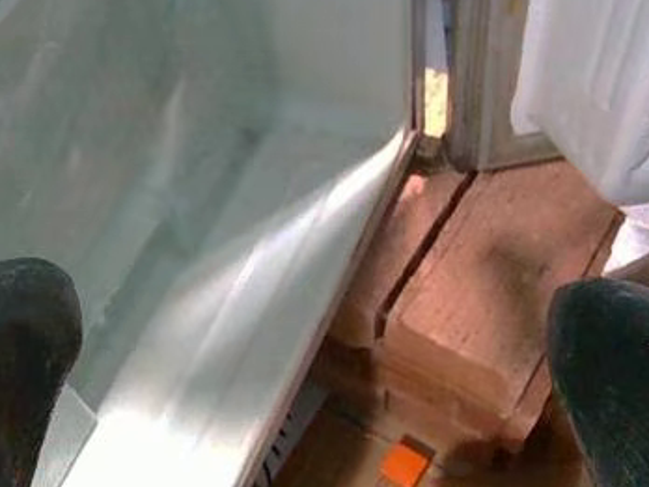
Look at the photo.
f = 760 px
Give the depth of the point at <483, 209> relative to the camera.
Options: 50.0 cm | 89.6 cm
50.0 cm
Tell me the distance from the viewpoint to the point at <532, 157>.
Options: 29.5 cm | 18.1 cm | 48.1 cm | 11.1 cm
48.1 cm
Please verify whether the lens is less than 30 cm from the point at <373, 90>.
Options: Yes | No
No
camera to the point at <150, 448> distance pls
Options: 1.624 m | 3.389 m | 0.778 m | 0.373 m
0.373 m
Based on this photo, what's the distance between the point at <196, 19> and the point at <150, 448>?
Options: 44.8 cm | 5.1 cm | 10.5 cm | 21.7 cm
21.7 cm
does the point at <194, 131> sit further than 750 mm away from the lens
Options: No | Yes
No
